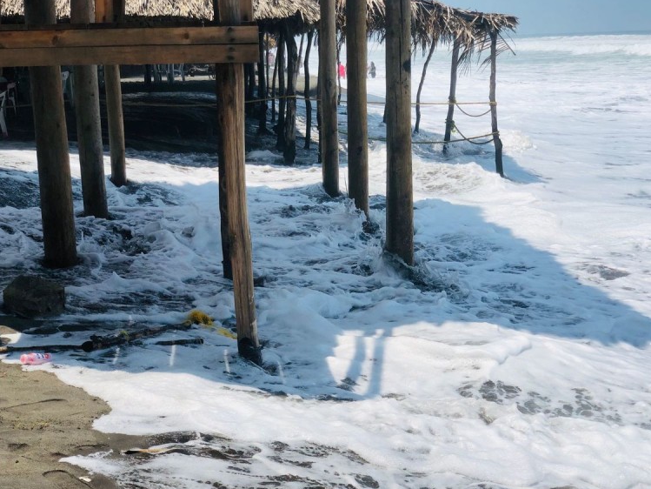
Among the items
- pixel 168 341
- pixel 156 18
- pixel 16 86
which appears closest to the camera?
pixel 168 341

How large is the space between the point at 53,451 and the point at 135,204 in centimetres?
729

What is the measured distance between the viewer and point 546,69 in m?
54.7

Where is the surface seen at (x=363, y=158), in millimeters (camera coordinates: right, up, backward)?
(475, 1063, -10276)

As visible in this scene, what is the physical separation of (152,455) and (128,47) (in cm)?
246

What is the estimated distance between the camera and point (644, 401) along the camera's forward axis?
580 centimetres

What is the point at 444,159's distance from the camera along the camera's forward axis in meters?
18.2

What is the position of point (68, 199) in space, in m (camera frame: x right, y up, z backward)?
(-2.29, 0.40, -7.40)

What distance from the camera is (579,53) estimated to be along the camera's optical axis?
6560 centimetres

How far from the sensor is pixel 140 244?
9.00 m

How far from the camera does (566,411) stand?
18.3 ft

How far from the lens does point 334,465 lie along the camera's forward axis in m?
4.00

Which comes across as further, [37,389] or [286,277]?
[286,277]

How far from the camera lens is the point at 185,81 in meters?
23.8

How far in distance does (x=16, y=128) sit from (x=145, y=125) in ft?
9.05

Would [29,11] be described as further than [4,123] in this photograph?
No

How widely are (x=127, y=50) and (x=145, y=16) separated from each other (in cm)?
818

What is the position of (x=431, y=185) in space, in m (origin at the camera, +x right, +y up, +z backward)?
(1.98, 1.09, -15.40)

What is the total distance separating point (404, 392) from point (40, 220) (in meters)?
5.15

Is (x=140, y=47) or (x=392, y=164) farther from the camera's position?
(x=392, y=164)

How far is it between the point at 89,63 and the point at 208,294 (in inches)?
119

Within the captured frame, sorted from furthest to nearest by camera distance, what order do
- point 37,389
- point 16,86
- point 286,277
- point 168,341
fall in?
1. point 16,86
2. point 286,277
3. point 168,341
4. point 37,389

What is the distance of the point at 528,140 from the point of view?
21960 mm
